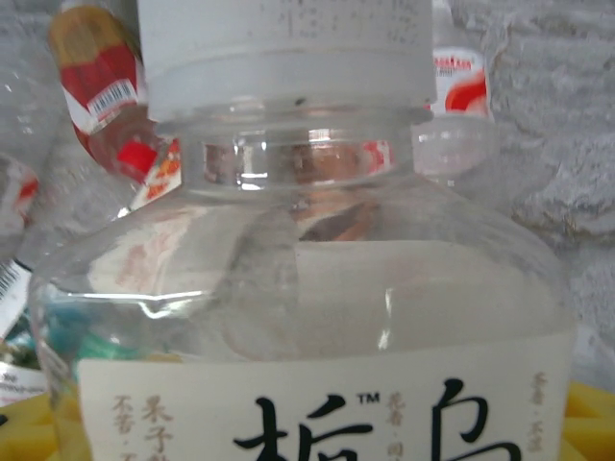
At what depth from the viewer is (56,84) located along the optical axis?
368 millimetres

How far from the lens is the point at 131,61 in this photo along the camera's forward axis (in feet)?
0.88

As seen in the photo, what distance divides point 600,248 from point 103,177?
0.35m

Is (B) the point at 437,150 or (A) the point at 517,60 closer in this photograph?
(B) the point at 437,150

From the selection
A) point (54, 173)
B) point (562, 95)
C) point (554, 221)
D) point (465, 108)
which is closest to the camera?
point (465, 108)

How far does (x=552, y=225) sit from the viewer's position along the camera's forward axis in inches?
8.80

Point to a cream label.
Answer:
[327, 384]

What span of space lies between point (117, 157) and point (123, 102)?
0.04m

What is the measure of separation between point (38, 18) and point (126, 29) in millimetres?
204

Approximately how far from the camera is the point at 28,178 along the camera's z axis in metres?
0.31

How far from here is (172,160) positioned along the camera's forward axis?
0.21 m

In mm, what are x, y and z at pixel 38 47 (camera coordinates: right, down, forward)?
(-288, -196, 397)

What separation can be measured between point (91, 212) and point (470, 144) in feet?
0.91

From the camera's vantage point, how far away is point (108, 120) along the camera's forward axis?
0.786 feet

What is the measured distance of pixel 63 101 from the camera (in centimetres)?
35.5

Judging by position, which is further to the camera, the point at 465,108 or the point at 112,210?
the point at 112,210

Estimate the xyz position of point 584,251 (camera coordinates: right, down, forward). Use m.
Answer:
(0.159, 0.012, 0.214)

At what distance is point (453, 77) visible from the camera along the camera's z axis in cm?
20.5
